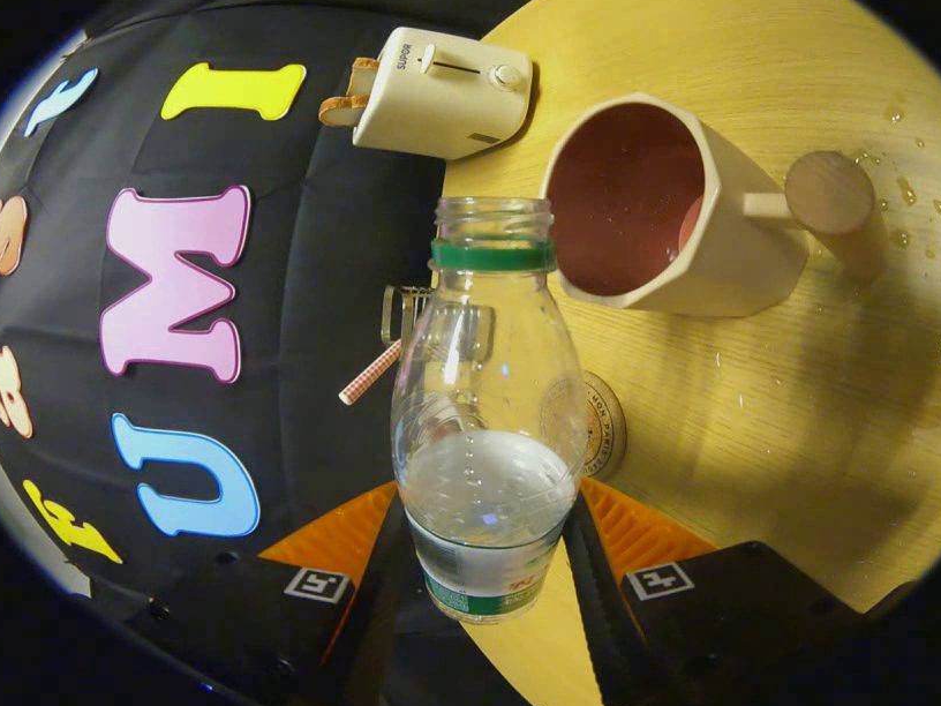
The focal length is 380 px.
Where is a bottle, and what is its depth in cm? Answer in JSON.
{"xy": [490, 397], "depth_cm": 9.0}
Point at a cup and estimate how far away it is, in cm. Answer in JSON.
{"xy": [664, 249], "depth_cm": 18.5}
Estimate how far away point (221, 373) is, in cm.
53.2
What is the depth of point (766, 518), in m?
0.140
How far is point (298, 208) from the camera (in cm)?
57.0
